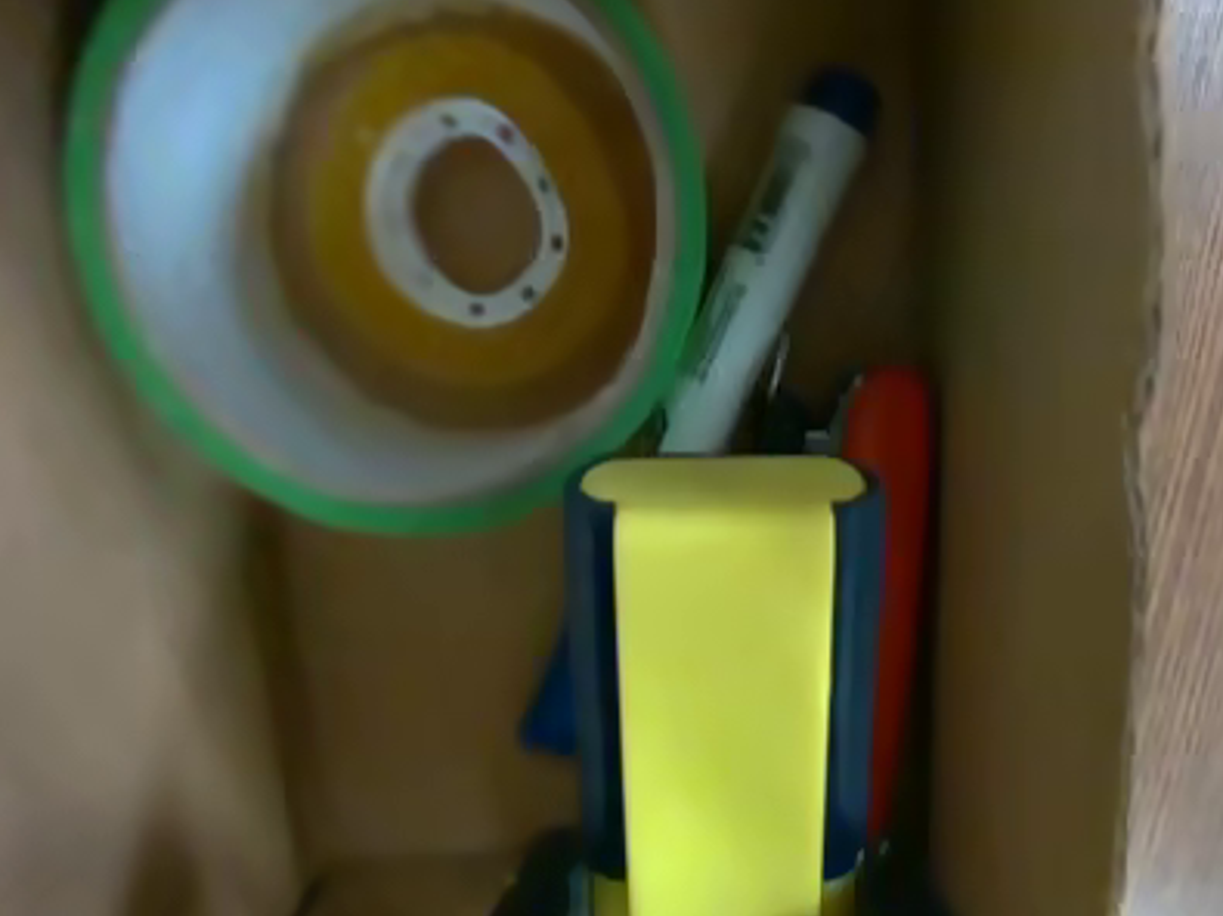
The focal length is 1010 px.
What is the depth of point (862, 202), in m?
0.18
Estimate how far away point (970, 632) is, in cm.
16.7
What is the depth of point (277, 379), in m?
0.16
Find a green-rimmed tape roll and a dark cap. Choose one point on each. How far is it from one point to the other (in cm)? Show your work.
Green-rimmed tape roll: pixel (205, 242), depth ~ 15.6 cm
Dark cap: pixel (840, 97), depth ~ 17.2 cm
Gap across the image ~ 10.5 cm
Depth gap = 17.2 - 15.6 = 1.6 cm
Total distance = sqrt(gap across the image**2 + depth gap**2) = sqrt(10.5**2 + 1.6**2) = 10.6 cm
